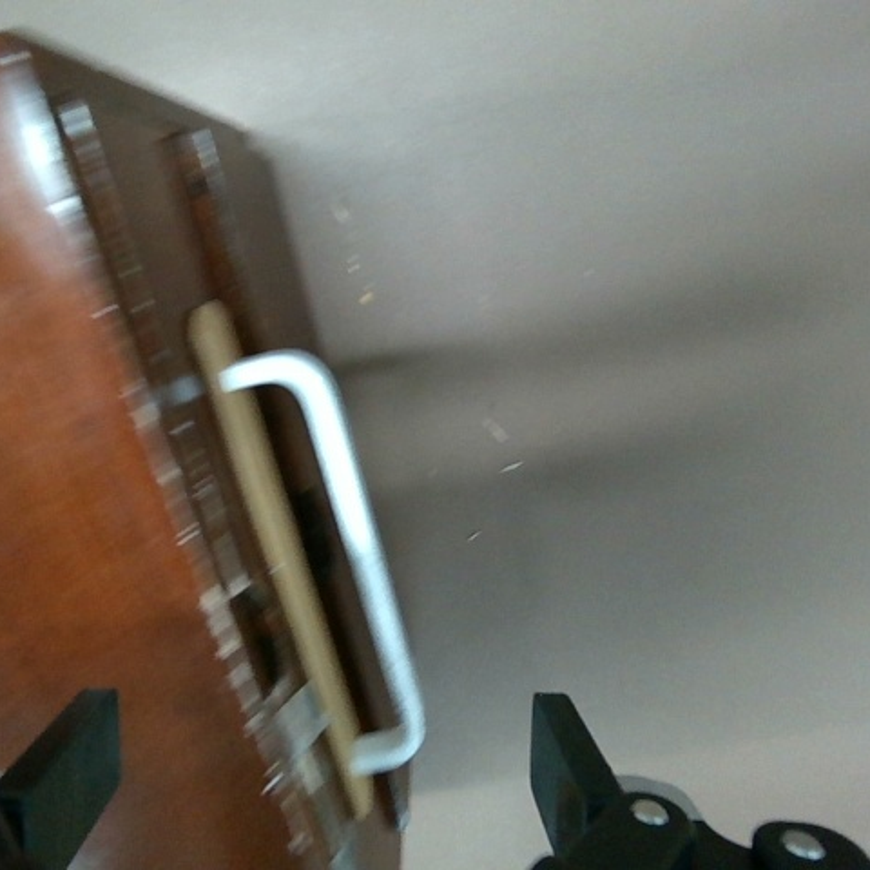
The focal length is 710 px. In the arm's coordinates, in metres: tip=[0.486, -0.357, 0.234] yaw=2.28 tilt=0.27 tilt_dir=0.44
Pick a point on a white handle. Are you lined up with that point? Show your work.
White handle: pixel (385, 751)
Where the gripper would land: (355, 558)
Offset right in the image: about 0.009 m
Offset up in the image: about -0.075 m
Image right, in the arm's axes = (cos(yaw), sin(yaw)) = (cos(2.28), sin(2.28)) = (-0.651, 0.759)
Image up, in the arm's axes = (-sin(yaw), cos(yaw)) = (-0.759, -0.651)
Move = offset right * image right + offset up * image up = 0.009 * (-0.651, 0.759) + (-0.075) * (-0.759, -0.651) = (0.051, 0.056) m
Target = tip + move = (0.486, -0.357) + (0.051, 0.056) = (0.537, -0.301) m
Length of the move = sqrt(0.051^2 + 0.056^2) = 0.076 m
Lined up (within 0.02 m)? 0.076 >= 0.02, so no
